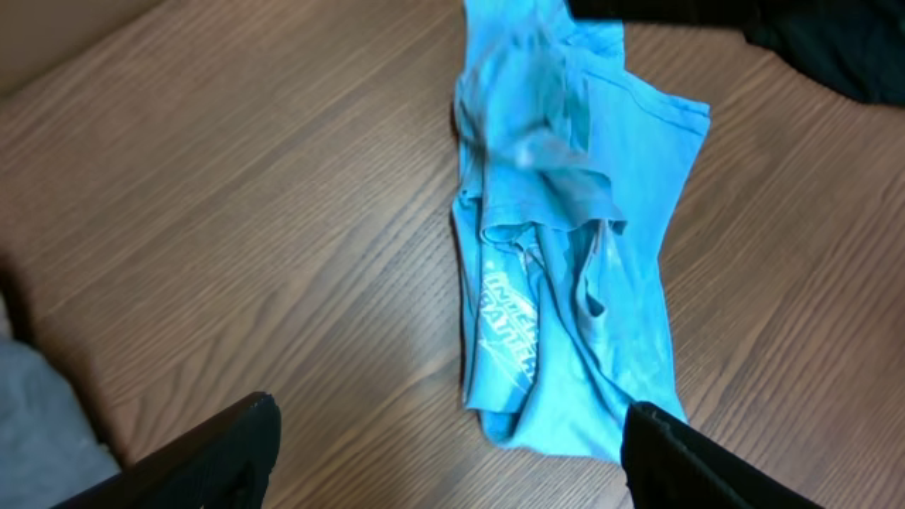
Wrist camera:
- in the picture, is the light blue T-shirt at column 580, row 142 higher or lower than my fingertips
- Higher.
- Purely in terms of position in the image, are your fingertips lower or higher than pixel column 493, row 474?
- Higher.
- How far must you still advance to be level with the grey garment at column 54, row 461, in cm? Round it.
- 12cm.
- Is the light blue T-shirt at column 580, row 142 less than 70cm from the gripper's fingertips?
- Yes.
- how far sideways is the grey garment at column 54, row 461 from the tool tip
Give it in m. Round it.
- Left 0.24m.
